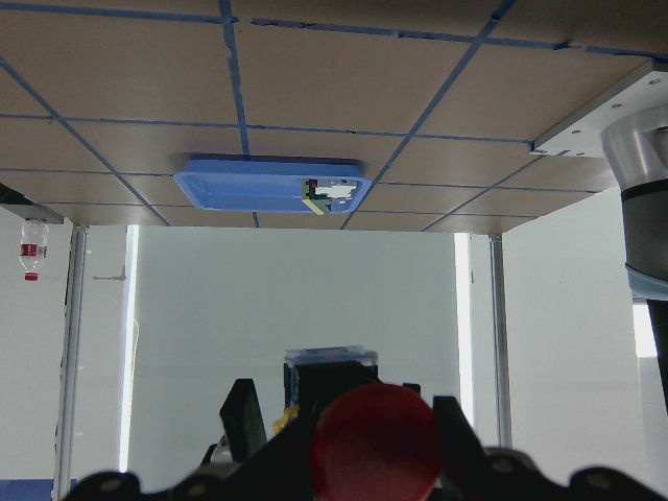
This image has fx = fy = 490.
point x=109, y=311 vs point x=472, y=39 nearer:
Point x=472, y=39
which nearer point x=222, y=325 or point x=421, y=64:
Point x=421, y=64
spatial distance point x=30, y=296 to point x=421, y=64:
8.1 feet
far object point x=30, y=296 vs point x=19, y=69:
Point x=30, y=296
